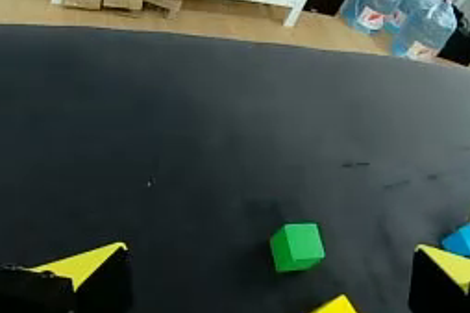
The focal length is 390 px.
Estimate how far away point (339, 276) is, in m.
0.311
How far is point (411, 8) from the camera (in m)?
2.022
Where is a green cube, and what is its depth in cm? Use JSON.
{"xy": [298, 249], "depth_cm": 28.4}
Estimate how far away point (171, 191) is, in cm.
30.4
